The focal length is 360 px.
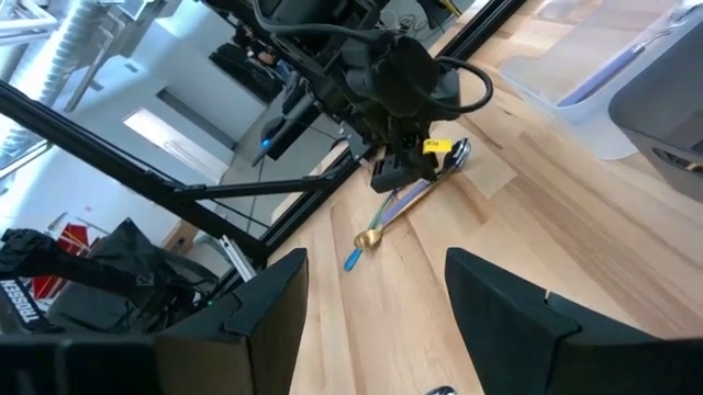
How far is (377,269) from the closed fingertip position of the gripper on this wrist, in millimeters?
374

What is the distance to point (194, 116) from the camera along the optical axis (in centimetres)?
530.1

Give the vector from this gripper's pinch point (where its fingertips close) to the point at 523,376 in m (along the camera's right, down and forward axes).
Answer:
(0.024, 0.016, -0.040)

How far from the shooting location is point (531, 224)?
0.338 m

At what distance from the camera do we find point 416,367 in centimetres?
34.1

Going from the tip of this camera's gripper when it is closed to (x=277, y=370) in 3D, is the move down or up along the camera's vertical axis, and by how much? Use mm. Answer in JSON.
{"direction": "down", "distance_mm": 17}

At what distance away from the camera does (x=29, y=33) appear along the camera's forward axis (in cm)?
352.8

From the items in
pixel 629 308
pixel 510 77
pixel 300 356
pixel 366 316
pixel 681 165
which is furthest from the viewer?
pixel 300 356

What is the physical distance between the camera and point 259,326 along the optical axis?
0.203 ft

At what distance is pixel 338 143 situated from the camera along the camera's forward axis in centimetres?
85.4

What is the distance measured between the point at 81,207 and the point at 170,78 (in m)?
2.133

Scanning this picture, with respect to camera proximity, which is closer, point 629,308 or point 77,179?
point 629,308

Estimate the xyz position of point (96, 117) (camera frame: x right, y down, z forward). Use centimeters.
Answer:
(-329.4, -107.2, 460.8)

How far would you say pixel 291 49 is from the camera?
1.102 feet

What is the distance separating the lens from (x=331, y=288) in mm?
530

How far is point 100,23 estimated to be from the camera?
4.285 metres

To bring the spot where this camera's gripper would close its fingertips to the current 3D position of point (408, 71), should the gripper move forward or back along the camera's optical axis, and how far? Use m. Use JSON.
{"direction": "forward", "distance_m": 0.192}

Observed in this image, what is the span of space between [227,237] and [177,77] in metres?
5.211

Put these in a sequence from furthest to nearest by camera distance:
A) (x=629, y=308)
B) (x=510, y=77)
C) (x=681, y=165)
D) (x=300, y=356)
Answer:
(x=300, y=356), (x=510, y=77), (x=629, y=308), (x=681, y=165)

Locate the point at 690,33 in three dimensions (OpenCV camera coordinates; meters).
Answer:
(0.225, -0.110, 0.233)

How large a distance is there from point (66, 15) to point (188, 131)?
1.819 m

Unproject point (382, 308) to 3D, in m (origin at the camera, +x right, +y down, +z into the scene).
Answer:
(0.041, 0.129, 0.422)

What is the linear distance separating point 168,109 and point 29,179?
6.066ft

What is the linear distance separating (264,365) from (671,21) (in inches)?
19.13

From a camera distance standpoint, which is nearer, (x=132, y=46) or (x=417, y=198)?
(x=417, y=198)

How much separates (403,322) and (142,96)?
5626 millimetres

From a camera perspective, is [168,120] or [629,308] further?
[168,120]
